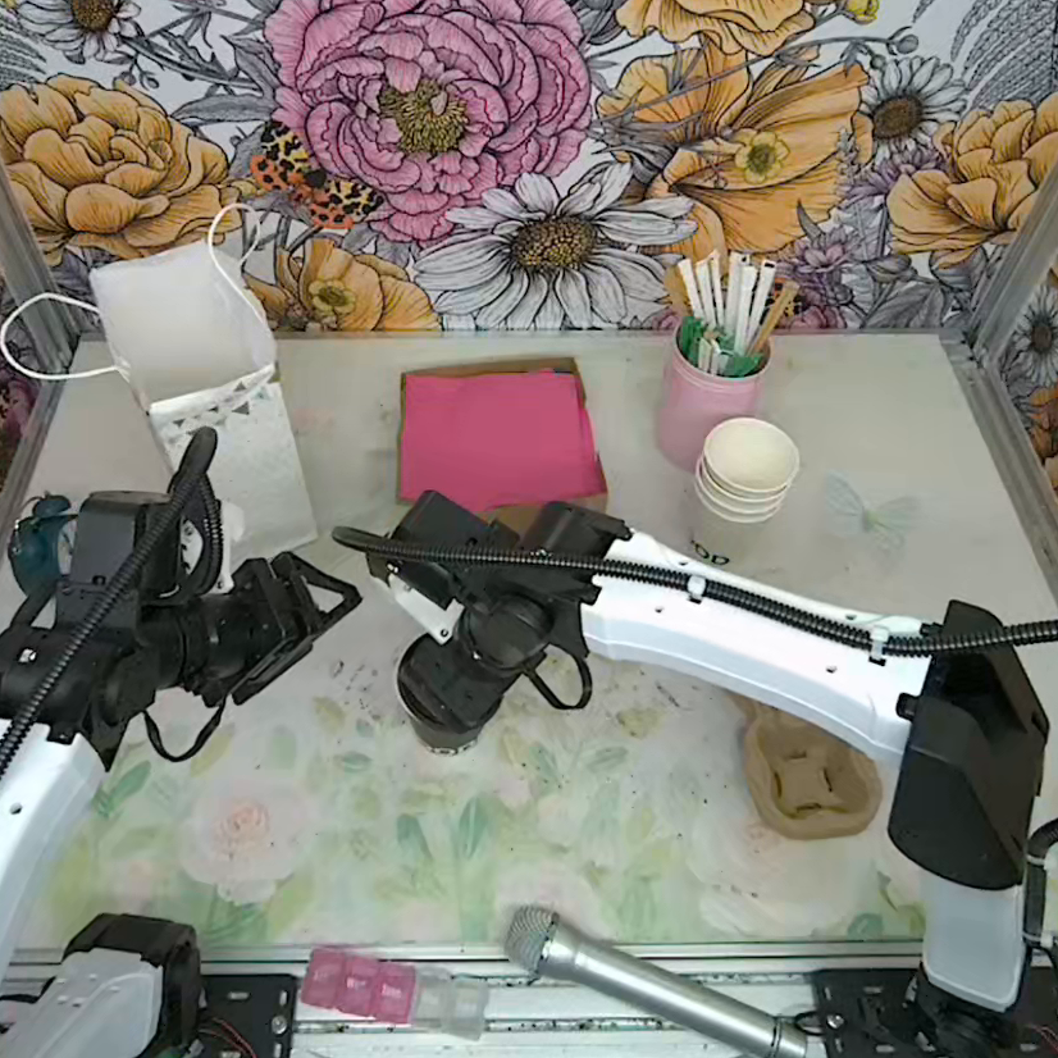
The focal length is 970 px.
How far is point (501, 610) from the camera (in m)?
0.57
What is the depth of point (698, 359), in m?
0.98
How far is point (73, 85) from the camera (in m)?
1.01
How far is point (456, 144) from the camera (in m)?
1.06
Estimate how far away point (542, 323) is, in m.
1.27
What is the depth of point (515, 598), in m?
0.57
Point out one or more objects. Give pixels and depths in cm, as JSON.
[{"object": "stack of white paper cups", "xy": [744, 469], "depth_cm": 95.0}, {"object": "pink straw holder cup", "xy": [706, 384], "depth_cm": 99.5}]
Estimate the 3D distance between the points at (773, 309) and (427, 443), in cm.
39.9
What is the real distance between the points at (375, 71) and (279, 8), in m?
0.11
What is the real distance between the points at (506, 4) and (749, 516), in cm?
55.0
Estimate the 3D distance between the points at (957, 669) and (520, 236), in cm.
76.1
